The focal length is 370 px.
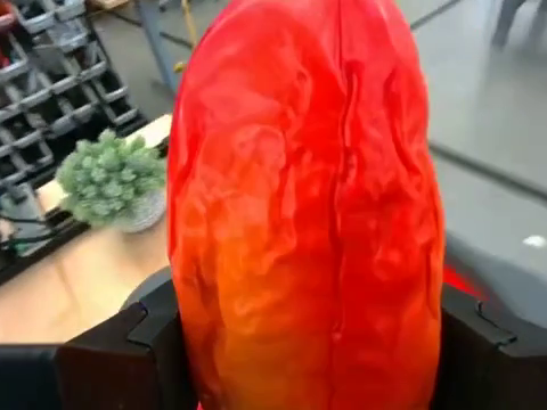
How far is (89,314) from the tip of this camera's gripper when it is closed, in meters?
0.452

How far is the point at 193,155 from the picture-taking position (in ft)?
0.210

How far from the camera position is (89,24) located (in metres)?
1.831

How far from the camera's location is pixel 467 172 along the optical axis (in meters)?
1.699

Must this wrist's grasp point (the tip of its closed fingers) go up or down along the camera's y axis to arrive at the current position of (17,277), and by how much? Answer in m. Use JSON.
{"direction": "down", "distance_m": 0.090}

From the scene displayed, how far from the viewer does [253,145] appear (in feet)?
0.198

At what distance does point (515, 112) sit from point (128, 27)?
346.0 centimetres

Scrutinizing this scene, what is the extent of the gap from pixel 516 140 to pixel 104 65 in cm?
214.1

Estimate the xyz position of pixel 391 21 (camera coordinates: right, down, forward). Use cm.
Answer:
(1.9, -3.0, 6.1)

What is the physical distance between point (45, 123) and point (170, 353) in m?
2.203

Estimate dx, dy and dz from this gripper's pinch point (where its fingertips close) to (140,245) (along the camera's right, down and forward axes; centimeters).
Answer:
(-20.3, 4.1, 42.6)

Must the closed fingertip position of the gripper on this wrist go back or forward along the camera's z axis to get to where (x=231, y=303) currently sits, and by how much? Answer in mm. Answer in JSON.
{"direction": "back", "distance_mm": 49}

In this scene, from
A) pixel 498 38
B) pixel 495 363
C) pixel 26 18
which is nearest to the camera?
pixel 495 363

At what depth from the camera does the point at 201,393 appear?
70 mm

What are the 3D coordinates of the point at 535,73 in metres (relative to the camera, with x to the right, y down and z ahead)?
(1.476, -0.744, 2.132)

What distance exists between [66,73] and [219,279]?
2223 mm

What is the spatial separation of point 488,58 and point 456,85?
0.372m

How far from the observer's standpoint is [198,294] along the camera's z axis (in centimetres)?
6.3

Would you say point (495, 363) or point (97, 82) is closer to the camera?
point (495, 363)

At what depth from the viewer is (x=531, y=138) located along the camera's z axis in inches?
70.30

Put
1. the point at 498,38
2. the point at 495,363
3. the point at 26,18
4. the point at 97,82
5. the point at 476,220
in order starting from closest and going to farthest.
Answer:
the point at 495,363, the point at 476,220, the point at 26,18, the point at 97,82, the point at 498,38

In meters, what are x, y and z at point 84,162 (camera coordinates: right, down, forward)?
(-0.245, -0.055, 0.465)

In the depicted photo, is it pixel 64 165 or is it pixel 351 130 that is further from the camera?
pixel 64 165

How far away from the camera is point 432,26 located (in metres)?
2.725

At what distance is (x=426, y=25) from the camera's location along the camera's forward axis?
2757 millimetres

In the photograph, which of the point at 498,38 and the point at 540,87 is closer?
the point at 540,87
